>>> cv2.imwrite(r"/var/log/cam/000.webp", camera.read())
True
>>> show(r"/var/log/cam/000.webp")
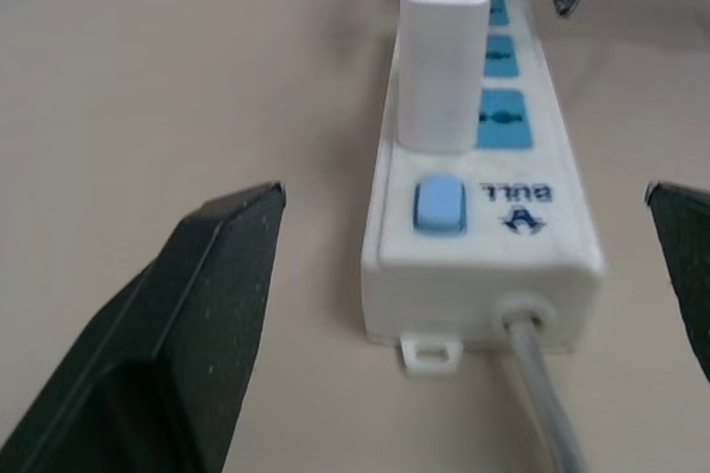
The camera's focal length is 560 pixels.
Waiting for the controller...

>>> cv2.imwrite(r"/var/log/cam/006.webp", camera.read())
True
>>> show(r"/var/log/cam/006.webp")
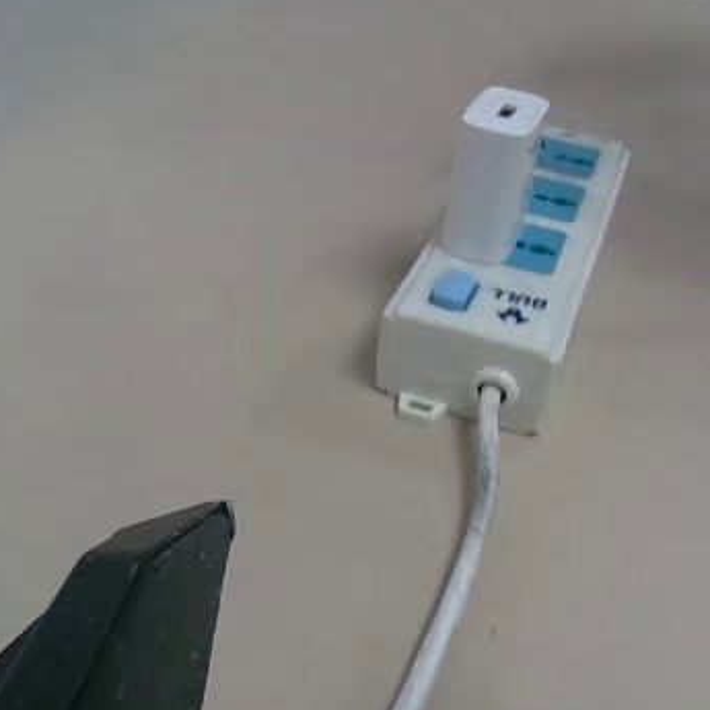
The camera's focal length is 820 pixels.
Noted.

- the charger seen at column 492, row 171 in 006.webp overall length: 5.3 cm
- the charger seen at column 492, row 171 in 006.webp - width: 2.2 cm
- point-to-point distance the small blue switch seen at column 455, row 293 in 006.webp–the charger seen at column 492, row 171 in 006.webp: 3.7 cm
